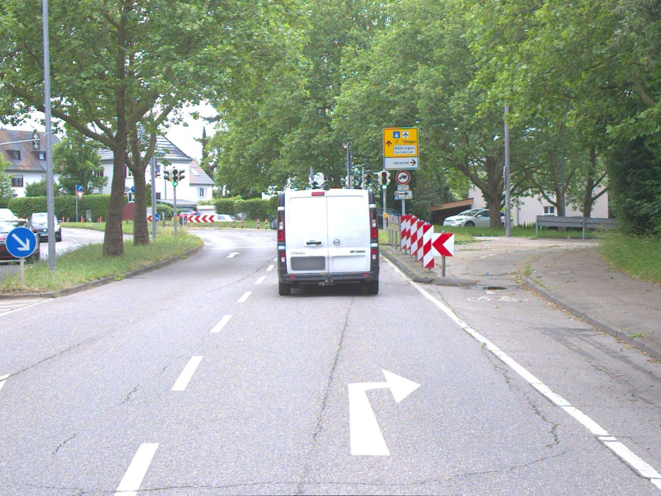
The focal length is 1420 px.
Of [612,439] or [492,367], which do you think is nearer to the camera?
[612,439]

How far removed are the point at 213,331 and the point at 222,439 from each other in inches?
334

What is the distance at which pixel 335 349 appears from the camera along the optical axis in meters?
15.9

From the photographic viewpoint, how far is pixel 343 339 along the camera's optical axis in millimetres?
17020

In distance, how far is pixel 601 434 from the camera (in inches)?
392

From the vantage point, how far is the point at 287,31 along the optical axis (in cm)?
3962

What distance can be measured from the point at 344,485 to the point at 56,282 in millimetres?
20200

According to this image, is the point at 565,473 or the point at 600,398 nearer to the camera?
the point at 565,473

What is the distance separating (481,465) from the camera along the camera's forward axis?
886 cm

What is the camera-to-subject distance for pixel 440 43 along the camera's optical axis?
79640mm

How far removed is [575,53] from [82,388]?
1884 centimetres

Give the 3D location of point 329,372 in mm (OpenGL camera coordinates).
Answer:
(-9, -1193, -13654)

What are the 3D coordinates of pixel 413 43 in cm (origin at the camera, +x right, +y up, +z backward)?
(465, 1134, -7901)

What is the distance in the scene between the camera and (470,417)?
35.5 feet

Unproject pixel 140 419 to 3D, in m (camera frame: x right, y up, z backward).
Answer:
(-1.45, -1.30, -10.80)

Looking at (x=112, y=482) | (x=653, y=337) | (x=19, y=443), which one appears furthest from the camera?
(x=653, y=337)

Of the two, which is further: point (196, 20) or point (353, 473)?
point (196, 20)

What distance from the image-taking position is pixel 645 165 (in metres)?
45.2

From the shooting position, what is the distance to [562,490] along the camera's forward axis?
8.04 meters

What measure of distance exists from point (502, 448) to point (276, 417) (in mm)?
2003

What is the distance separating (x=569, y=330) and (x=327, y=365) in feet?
17.3

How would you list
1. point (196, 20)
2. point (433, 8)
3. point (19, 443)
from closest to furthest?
point (19, 443)
point (196, 20)
point (433, 8)

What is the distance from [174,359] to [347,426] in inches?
196
